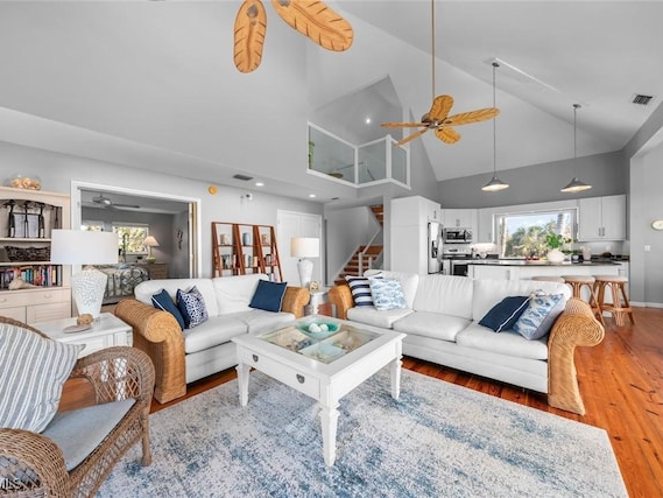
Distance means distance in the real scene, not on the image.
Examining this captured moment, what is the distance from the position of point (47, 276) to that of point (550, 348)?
489cm

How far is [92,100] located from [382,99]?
21.2 ft

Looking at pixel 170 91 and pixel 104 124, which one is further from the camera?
pixel 170 91

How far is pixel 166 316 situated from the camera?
211cm

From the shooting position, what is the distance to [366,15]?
13.5 feet

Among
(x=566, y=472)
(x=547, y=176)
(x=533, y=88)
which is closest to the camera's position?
(x=566, y=472)

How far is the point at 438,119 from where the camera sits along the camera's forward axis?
10.2 feet

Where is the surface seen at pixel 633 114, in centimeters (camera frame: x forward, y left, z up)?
(449, -449, 201)

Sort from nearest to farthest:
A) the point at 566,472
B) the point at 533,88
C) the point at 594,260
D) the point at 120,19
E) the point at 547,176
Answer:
the point at 566,472 < the point at 120,19 < the point at 533,88 < the point at 594,260 < the point at 547,176

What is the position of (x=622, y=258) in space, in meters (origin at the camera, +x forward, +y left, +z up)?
(5.78, -5.59, -0.18)

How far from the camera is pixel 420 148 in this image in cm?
728

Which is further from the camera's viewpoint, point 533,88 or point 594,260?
point 594,260

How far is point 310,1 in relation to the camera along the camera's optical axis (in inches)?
57.1

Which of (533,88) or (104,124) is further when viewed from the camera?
(533,88)

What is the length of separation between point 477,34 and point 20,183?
5.42 m

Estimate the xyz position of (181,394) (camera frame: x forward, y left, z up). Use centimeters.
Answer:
(218, 123, -118)

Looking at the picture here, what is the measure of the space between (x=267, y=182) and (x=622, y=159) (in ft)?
23.3

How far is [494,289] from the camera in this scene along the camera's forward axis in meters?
2.96

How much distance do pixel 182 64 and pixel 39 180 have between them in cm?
207

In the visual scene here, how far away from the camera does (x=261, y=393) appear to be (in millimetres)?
2231

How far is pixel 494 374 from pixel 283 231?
443 cm

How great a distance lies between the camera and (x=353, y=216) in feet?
28.7

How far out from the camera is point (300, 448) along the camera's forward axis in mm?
1656
